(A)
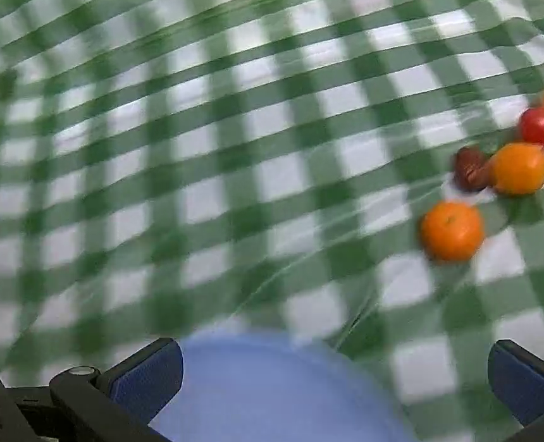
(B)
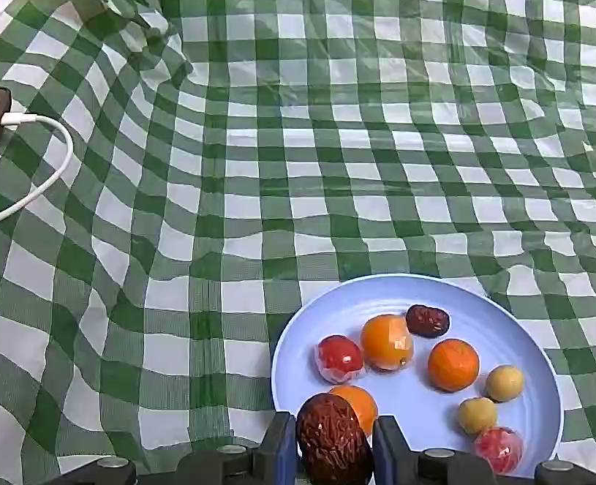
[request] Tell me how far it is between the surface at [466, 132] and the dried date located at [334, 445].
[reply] 56.4 cm.
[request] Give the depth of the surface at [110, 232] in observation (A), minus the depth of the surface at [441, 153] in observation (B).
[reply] -24.6 cm.
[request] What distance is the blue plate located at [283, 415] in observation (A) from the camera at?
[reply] 24.2 cm.
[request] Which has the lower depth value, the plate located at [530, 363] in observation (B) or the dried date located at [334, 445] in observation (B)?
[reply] The dried date.
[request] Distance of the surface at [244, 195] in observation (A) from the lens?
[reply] 33.9 cm.
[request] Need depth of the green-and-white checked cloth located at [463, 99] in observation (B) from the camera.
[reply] 65.3 cm.
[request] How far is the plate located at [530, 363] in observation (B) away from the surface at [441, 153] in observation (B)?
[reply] 29.9 cm.
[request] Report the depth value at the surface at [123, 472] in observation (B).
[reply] 9.2 cm.
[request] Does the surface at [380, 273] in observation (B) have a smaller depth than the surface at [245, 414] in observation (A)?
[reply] No.
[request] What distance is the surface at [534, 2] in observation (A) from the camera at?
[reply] 35.7 cm.
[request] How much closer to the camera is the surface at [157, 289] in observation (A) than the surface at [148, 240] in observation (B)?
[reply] 11.0 cm.
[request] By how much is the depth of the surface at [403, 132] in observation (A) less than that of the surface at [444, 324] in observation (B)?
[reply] 5.9 cm.
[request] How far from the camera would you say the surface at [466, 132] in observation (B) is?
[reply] 62.9 cm.
